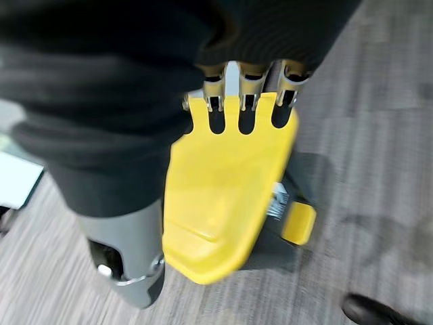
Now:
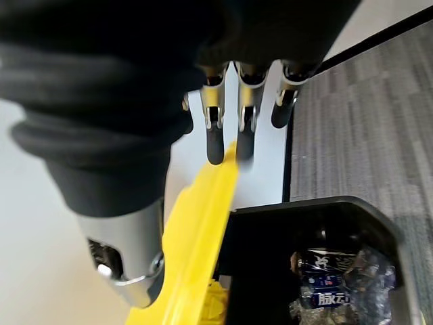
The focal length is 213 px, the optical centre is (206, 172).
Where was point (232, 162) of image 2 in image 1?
moved
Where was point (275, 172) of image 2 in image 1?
hidden
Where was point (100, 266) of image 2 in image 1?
on the gripper
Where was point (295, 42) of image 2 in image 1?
on the gripper
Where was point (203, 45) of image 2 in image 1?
on the gripper
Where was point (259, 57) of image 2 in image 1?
on the gripper
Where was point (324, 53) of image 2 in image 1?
on the gripper
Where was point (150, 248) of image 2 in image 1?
on the gripper
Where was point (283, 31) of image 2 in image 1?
on the gripper
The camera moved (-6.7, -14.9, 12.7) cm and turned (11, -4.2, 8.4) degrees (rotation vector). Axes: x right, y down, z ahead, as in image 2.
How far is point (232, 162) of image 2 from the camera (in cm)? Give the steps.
In image 1: it moved, so can't triangulate
Estimated depth ≈ 16.3 cm
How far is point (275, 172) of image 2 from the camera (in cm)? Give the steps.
In image 1: hidden, so can't triangulate
Estimated depth ≈ 86.8 cm
